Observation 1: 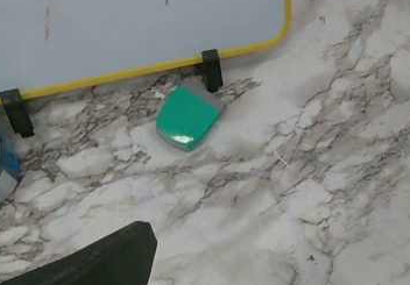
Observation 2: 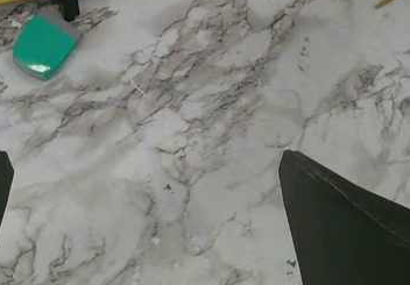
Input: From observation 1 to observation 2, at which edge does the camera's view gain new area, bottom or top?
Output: bottom
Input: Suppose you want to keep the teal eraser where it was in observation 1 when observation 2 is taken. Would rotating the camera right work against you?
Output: yes
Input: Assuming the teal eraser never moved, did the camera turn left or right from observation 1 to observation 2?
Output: right
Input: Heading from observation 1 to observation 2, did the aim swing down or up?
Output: down
